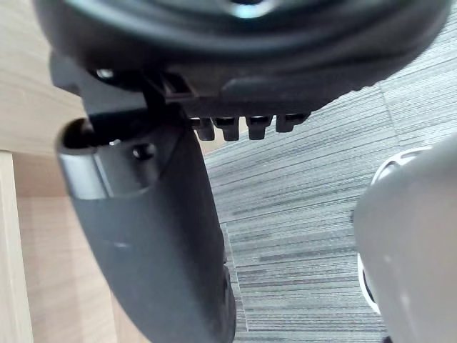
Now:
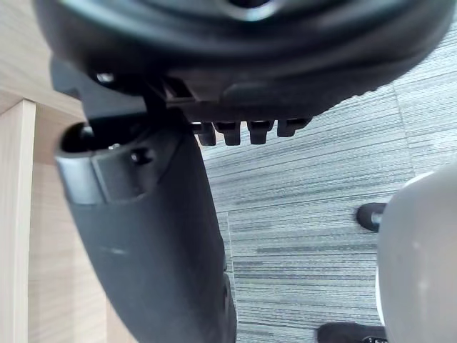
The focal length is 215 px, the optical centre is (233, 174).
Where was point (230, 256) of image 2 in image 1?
[233, 267]
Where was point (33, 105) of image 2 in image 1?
[10, 154]
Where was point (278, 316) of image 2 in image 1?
[286, 321]
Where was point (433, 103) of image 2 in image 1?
[420, 98]
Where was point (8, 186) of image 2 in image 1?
out of view
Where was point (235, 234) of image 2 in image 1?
[236, 245]
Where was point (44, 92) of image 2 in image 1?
[18, 141]
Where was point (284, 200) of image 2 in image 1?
[281, 207]
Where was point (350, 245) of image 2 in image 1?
[350, 247]
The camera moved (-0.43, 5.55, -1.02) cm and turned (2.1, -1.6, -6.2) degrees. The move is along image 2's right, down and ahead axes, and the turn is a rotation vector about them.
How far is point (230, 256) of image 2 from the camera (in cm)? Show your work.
Match in image 1: (233, 267)
Lens distortion: small
With the camera's turn undone = (233, 267) rotated by (-2.1, 1.6, 6.2) degrees = (228, 276)
Shift in y = 276 - 256 = 20 px
Pixels from centre = 276 - 174 = 102 px
Depth = (focal length * move down - pixels from centre * move ahead) / shift = (215 * 5.55 - 102 * (-1.02)) / 20 = (1193.25 - (-104.04)) / 20 = 1297.29 / 20 = 64.9 cm
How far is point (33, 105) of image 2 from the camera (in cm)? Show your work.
Match in image 1: (10, 154)
Lens distortion: small
With the camera's turn undone = (10, 154) rotated by (-2.1, 1.6, 6.2) degrees = (26, 139)
Shift in y = 139 - 105 = 34 px
Pixels from centre = 139 - 174 = -35 px
Depth = (focal length * move down - pixels from centre * move ahead) / shift = (215 * 5.55 - (-35) * (-1.02)) / 34 = (1193.25 - 35.7) / 34 = 1157.55 / 34 = 34.0 cm
